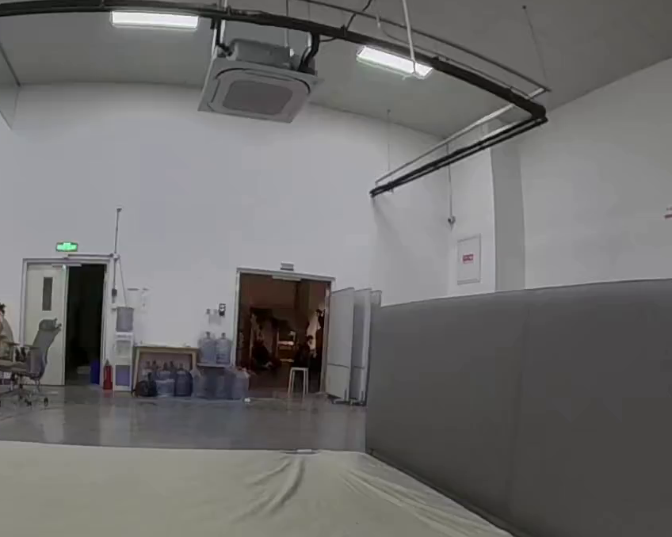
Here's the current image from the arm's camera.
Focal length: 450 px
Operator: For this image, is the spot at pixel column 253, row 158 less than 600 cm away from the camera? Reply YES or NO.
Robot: NO
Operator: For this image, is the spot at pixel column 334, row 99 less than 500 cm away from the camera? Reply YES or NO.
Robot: NO
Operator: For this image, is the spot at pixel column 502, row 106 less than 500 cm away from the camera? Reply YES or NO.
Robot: NO
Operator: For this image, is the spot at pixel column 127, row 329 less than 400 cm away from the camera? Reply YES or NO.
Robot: NO
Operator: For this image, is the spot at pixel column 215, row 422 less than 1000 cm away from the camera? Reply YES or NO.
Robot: YES
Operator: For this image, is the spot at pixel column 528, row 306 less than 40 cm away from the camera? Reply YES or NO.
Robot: NO
